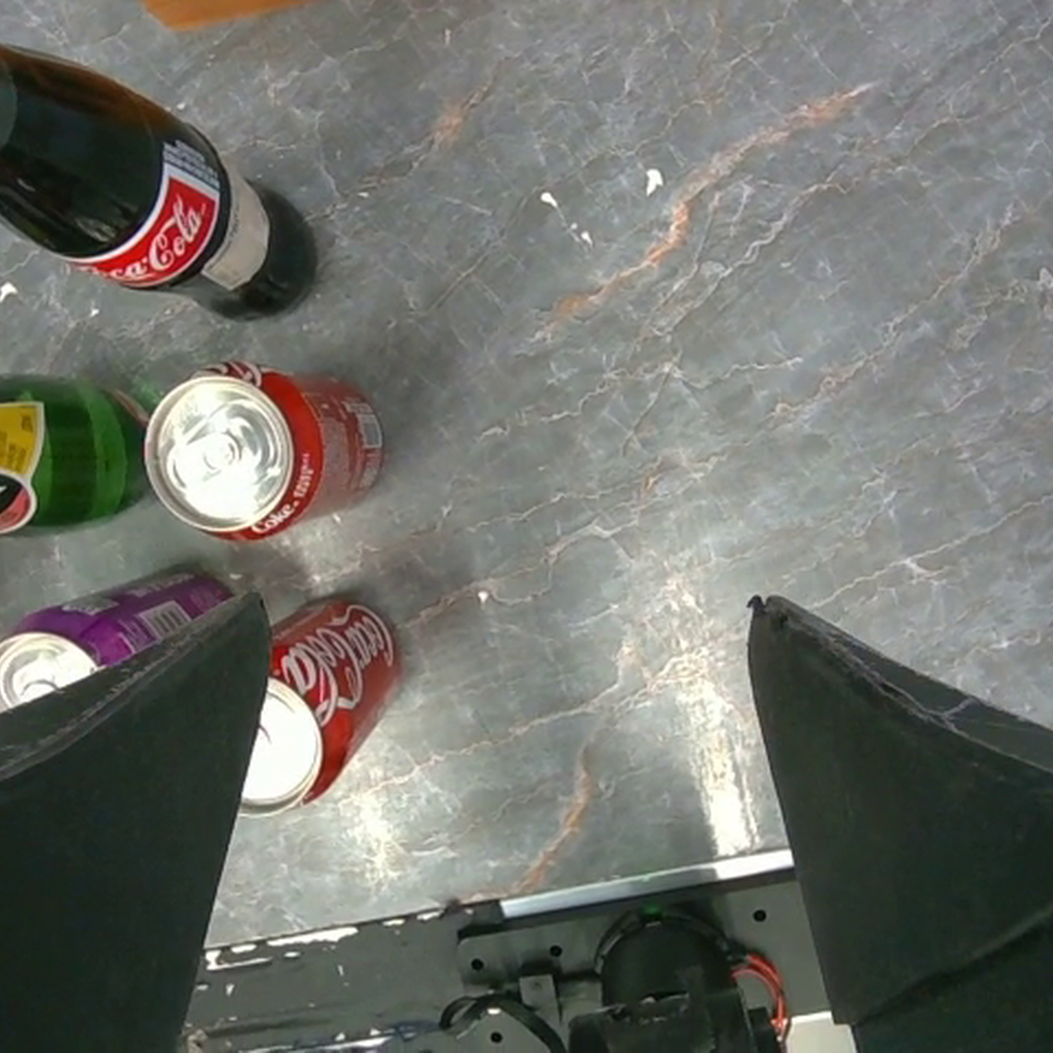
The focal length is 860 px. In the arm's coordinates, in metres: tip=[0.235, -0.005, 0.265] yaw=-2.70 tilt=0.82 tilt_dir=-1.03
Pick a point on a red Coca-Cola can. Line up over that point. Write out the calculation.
Red Coca-Cola can: pixel (255, 448)
Going straight down, the gripper lands at: (567, 526)
Offset right in the picture ≈ -0.103 m
Offset up in the picture ≈ 0.035 m
Picture right, in the arm's axes = (cos(yaw), sin(yaw)) = (cos(-2.70), sin(-2.70)) = (-0.904, -0.427)
Picture up, in the arm's axes = (-sin(yaw), cos(yaw)) = (0.427, -0.904)
Move = offset right * picture right + offset up * picture up = -0.103 * (-0.904, -0.427) + 0.035 * (0.427, -0.904) = (0.108, 0.012) m
Goal = tip + move = (0.235, -0.005) + (0.108, 0.012) = (0.343, 0.007) m
Length of the move = sqrt(0.108^2 + 0.012^2) = 0.109 m
Lined up to begin with (within 0.02 m)? 0.109 >= 0.02, so no
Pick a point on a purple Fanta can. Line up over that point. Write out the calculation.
Purple Fanta can: pixel (60, 646)
Going straight down, the gripper lands at: (567, 526)
Offset right in the picture ≈ -0.180 m
Offset up in the picture ≈ -0.037 m
Picture right, in the arm's axes = (cos(yaw), sin(yaw)) = (cos(-2.70), sin(-2.70)) = (-0.904, -0.427)
Picture up, in the arm's axes = (-sin(yaw), cos(yaw)) = (0.427, -0.904)
Move = offset right * picture right + offset up * picture up = -0.180 * (-0.904, -0.427) + (-0.037) * (0.427, -0.904) = (0.147, 0.110) m
Goal = tip + move = (0.235, -0.005) + (0.147, 0.110) = (0.382, 0.105) m
Length of the move = sqrt(0.147^2 + 0.110^2) = 0.184 m
Lined up to begin with (within 0.02 m)? 0.184 >= 0.02, so no
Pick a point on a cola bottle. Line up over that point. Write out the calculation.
Cola bottle: pixel (73, 159)
Going straight down, the gripper lands at: (567, 526)
Offset right in the picture ≈ -0.127 m
Offset up in the picture ≈ 0.113 m
Picture right, in the arm's axes = (cos(yaw), sin(yaw)) = (cos(-2.70), sin(-2.70)) = (-0.904, -0.427)
Picture up, in the arm's axes = (-sin(yaw), cos(yaw)) = (0.427, -0.904)
Move = offset right * picture right + offset up * picture up = -0.127 * (-0.904, -0.427) + 0.113 * (0.427, -0.904) = (0.163, -0.048) m
Goal = tip + move = (0.235, -0.005) + (0.163, -0.048) = (0.398, -0.053) m
Length of the move = sqrt(0.163^2 + (-0.048)^2) = 0.170 m
Lined up to begin with (within 0.02 m)? 0.170 >= 0.02, so no
